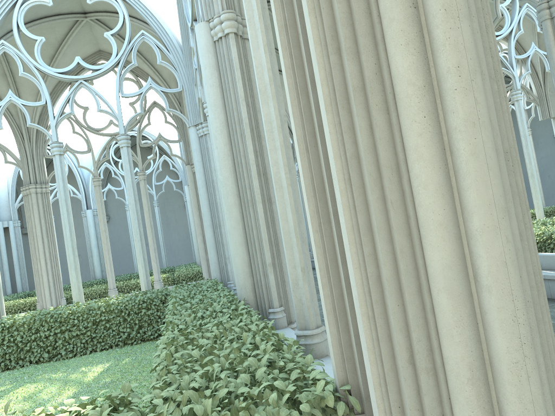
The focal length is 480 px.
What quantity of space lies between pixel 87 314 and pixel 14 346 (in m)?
1.23

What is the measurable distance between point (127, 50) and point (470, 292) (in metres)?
9.75

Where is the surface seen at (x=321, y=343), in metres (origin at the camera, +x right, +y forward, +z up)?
(0.34, 3.68, -1.03)

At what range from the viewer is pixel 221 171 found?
5.34m

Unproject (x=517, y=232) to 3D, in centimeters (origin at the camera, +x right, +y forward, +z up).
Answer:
(75, 150, -8)

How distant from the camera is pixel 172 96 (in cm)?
1416

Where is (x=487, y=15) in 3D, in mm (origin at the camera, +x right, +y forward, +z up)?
(739, 1691, 676)

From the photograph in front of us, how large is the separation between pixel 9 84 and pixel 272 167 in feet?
39.4

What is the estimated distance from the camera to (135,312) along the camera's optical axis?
8.58 meters

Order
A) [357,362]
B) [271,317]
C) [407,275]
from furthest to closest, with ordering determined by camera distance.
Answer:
[271,317] > [357,362] > [407,275]

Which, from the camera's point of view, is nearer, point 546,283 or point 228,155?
point 228,155

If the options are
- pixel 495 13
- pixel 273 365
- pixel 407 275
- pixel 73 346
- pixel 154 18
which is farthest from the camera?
pixel 154 18

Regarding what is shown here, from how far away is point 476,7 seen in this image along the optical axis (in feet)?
5.41

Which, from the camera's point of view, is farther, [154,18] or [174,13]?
[174,13]

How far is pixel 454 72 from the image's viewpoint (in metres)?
1.41

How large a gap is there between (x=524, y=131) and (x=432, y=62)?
1153 centimetres

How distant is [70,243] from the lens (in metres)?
9.29

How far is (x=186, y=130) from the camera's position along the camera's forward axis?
14.4m

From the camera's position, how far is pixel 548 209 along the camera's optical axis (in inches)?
679

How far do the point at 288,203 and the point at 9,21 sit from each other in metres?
9.34

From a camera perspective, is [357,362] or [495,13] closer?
[357,362]

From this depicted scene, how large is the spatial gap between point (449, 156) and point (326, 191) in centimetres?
61

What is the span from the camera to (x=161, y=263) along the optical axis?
26.3 metres
